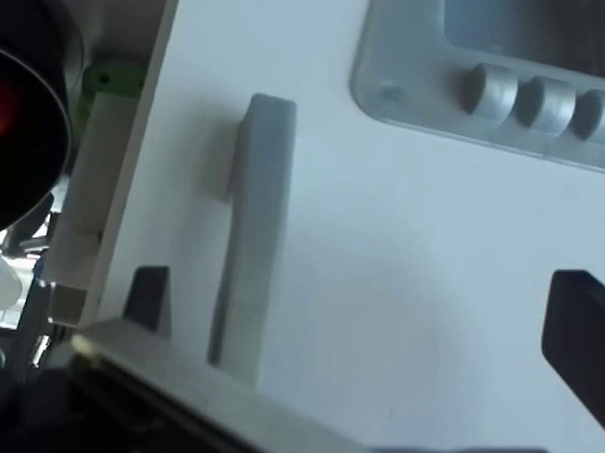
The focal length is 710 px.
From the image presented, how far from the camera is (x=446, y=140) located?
0.233m

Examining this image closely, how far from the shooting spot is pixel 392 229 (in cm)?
21.5

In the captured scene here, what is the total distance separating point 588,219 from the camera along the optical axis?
0.233 metres

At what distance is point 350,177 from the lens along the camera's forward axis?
0.218m

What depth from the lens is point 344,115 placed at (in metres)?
0.227

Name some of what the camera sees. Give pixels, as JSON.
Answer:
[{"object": "handle", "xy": [265, 230]}]

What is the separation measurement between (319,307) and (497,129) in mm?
87

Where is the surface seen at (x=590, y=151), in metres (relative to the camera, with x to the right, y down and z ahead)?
(0.093, -0.025, 0.241)

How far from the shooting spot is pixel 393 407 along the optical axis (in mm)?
193

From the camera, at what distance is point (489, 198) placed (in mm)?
228

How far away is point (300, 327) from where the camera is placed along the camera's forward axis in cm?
19.5

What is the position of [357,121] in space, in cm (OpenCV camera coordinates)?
(1.7, -3.3, 22.7)
